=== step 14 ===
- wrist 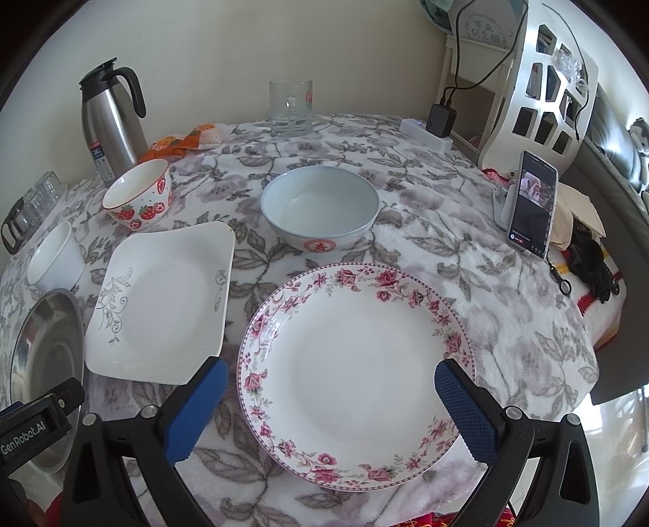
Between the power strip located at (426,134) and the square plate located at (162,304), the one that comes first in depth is the square plate.
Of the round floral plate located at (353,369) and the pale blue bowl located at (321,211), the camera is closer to the round floral plate.
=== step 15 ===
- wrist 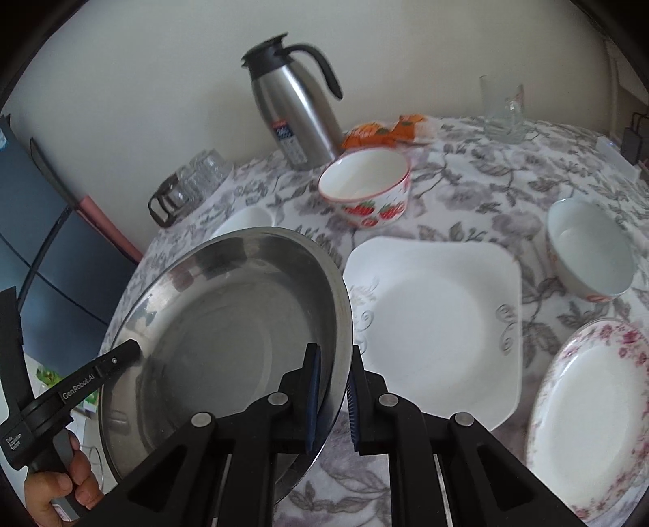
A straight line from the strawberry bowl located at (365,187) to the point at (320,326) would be 0.258 meters long.
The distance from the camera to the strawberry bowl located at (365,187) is 0.338 meters.
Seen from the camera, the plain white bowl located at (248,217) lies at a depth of 0.333 meters.
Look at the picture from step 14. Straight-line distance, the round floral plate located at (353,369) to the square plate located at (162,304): 0.193 meters.
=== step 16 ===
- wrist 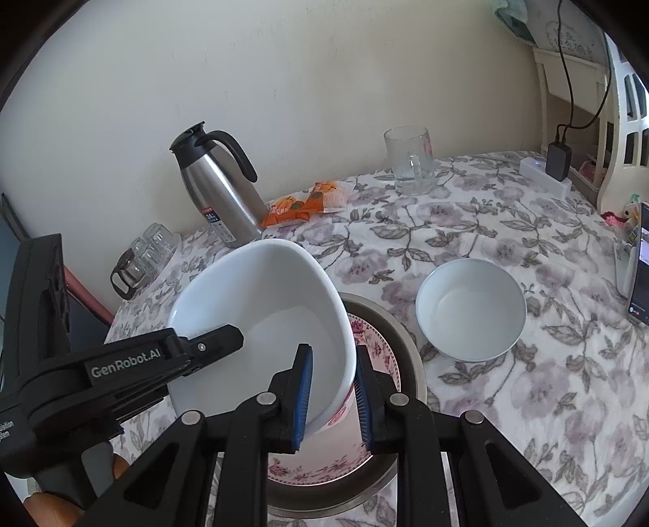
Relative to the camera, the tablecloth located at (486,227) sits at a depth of 0.312 meters.
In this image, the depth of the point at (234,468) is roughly 0.046 meters.
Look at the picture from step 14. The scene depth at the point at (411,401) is 0.175 meters.
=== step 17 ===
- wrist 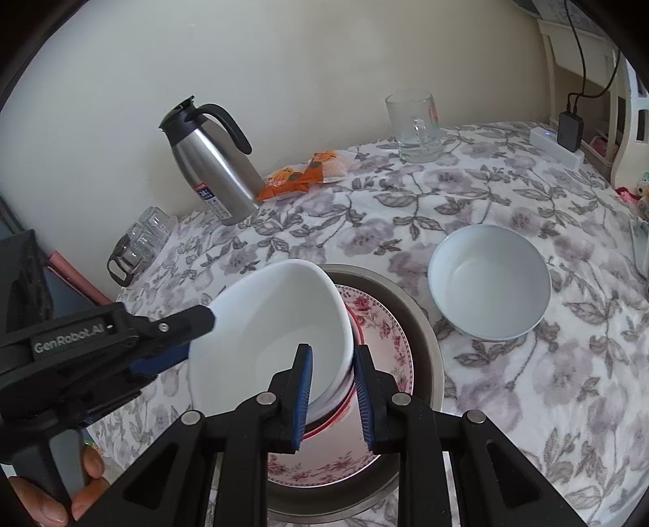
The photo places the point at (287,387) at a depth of 0.084 meters.
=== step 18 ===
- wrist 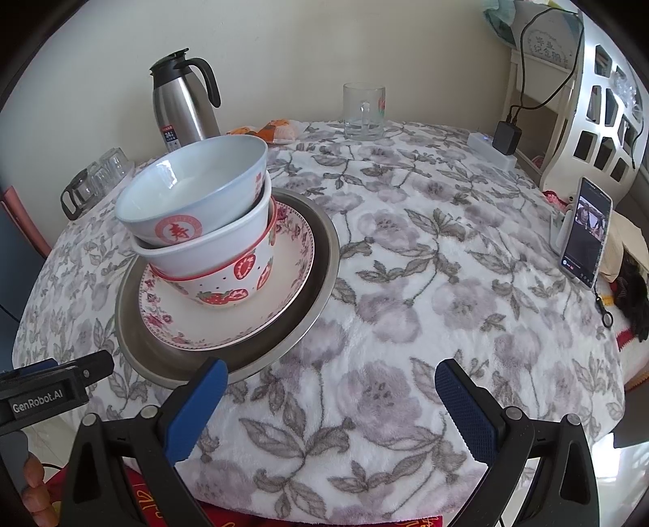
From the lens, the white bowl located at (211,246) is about 0.132 meters away.
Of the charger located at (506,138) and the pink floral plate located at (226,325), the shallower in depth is the pink floral plate.
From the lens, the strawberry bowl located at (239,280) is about 0.168 meters away.
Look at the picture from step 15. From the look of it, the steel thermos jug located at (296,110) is 0.352 meters from the camera.
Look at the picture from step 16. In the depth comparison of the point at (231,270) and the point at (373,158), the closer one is the point at (231,270).
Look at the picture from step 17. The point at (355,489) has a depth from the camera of 0.124 meters.
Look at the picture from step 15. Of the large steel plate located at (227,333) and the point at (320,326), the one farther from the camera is the large steel plate located at (227,333).
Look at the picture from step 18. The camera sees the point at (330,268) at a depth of 0.189 meters.
